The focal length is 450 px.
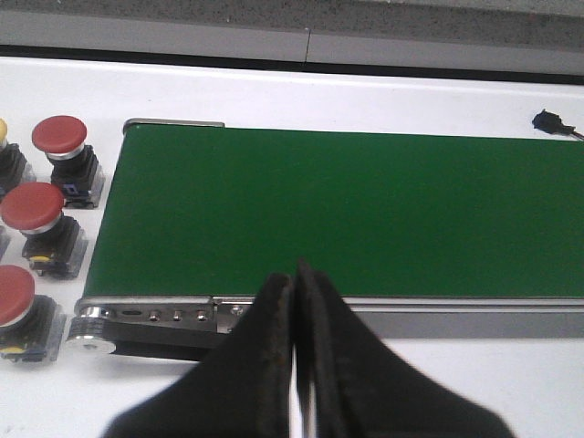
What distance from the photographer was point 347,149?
36.9cm

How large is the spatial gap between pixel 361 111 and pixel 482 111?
14.3 cm

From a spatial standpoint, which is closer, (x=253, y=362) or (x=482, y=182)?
(x=253, y=362)

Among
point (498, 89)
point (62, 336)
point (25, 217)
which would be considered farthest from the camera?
point (498, 89)

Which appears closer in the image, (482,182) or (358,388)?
(358,388)

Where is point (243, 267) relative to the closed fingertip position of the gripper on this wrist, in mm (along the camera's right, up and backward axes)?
(-32, -11, -177)

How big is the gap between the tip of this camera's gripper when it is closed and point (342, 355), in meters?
0.045

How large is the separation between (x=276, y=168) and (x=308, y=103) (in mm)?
175

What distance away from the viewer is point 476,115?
0.518m

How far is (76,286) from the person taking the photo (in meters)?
0.352

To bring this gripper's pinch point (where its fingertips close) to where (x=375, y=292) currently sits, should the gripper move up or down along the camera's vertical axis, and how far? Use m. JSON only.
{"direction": "down", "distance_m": 0.027}

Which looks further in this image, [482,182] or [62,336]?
[482,182]

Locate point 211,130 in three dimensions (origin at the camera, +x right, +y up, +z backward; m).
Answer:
(-0.067, 0.058, -0.367)

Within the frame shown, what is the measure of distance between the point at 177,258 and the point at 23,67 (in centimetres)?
34.1

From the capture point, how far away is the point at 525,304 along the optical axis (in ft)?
0.997

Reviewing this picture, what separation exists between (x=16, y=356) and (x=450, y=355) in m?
0.305

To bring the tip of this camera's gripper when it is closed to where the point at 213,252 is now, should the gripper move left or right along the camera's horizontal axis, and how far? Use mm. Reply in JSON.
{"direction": "left", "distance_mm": 52}

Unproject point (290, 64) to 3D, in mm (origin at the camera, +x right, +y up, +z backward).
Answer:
(-3, 163, -538)

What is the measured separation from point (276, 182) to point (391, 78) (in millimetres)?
276

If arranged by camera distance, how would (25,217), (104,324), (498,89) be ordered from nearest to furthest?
(104,324)
(25,217)
(498,89)

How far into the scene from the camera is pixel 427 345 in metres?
0.350

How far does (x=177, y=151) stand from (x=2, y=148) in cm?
13.4

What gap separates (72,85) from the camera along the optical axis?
0.478 m

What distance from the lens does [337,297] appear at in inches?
3.80

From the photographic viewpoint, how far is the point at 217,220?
315 millimetres

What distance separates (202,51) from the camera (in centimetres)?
51.4

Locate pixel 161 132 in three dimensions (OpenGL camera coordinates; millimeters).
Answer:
(-105, 54, -360)
